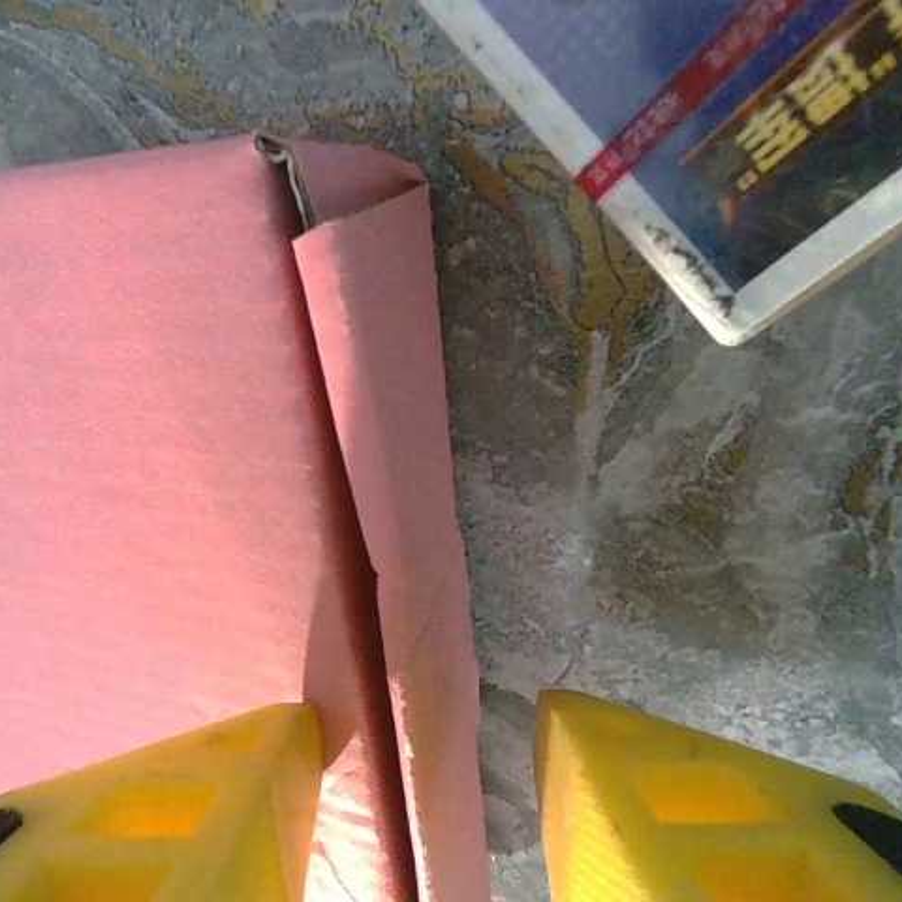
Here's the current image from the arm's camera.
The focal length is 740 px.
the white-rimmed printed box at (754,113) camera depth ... 5.5 centimeters
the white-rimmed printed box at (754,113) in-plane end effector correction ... Right by 2.4 centimeters; up by 7.2 centimeters
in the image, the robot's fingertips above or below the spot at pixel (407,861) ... Above
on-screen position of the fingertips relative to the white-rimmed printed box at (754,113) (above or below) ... Below
